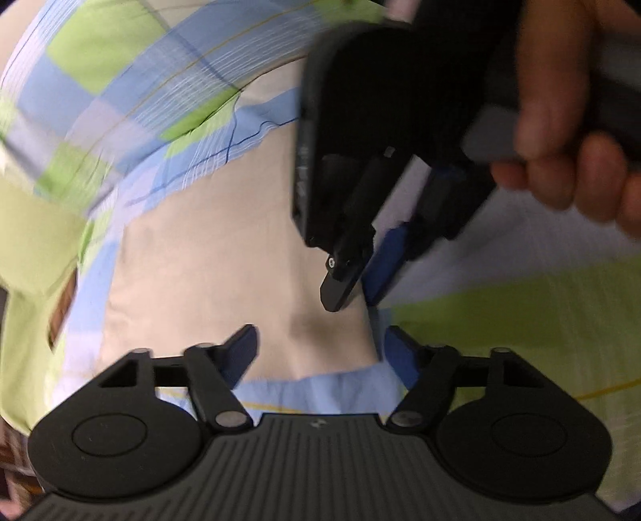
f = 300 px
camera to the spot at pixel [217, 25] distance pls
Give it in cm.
about 28.9 cm

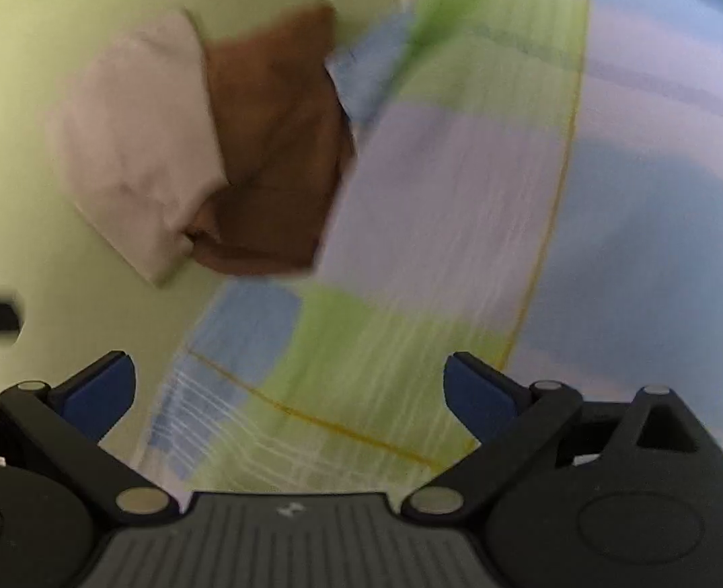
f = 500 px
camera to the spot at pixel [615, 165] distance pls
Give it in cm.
about 27.9 cm

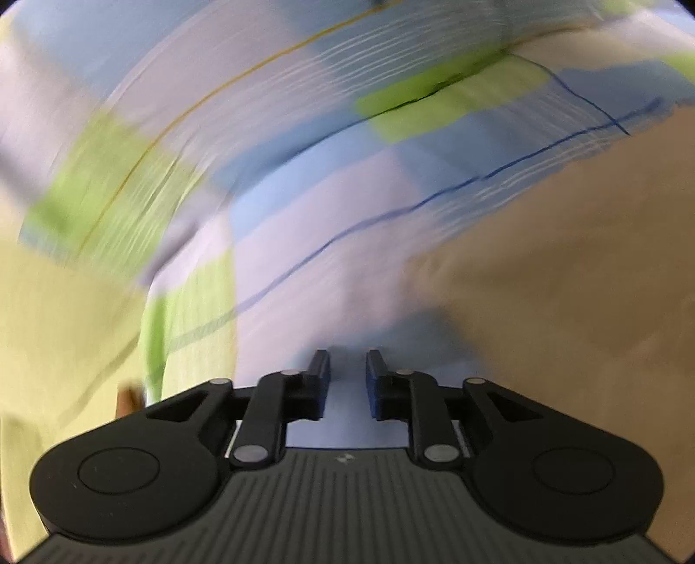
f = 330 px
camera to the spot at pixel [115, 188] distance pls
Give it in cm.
about 28.2 cm

